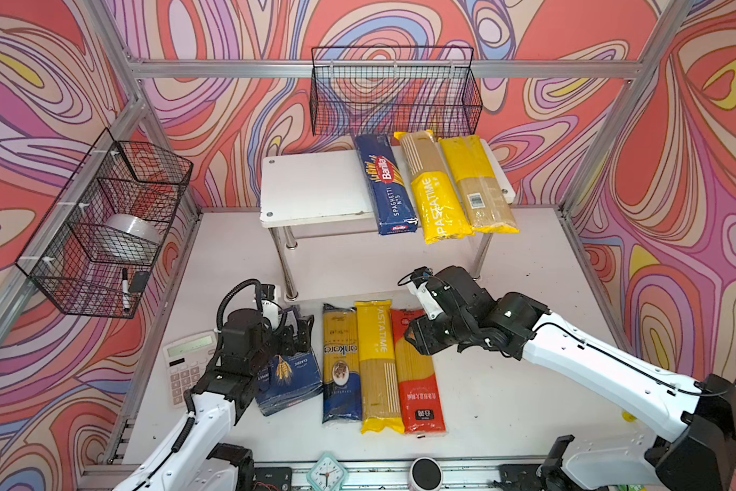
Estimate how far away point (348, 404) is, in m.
0.829
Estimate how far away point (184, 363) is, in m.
0.889
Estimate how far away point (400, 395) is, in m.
0.852
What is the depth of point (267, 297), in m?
0.737
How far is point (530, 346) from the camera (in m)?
0.512
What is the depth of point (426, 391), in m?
0.849
